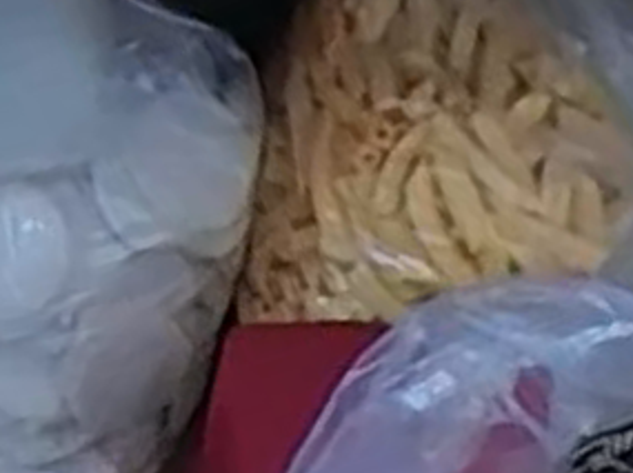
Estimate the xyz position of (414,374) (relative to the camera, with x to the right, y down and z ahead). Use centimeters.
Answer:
(3.2, 4.5, 49.2)

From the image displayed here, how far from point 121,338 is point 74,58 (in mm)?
143

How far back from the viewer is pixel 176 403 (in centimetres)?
79.9

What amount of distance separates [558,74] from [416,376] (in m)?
0.329

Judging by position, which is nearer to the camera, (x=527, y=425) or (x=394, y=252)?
(x=527, y=425)

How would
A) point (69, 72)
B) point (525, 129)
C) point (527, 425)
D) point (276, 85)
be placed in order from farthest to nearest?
point (276, 85), point (525, 129), point (69, 72), point (527, 425)

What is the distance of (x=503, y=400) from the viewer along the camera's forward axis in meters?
0.490

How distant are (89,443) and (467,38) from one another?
29.0 centimetres

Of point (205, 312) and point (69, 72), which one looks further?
point (205, 312)

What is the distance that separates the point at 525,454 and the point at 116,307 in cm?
28.5

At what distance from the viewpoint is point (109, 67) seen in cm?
70.0

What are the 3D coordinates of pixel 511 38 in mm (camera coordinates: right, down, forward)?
(101, -102, 796)

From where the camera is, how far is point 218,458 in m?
0.690

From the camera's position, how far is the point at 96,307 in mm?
720

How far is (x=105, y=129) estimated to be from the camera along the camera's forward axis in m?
0.699

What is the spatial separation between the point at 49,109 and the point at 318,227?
15.8 centimetres

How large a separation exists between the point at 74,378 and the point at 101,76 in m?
0.155

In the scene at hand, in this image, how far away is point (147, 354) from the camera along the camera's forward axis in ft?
2.487

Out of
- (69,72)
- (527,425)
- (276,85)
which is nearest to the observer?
(527,425)

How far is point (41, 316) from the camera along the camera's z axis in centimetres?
71.2

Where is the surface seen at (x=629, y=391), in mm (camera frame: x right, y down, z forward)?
(97, 49, 476)

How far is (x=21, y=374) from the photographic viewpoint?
2.426ft
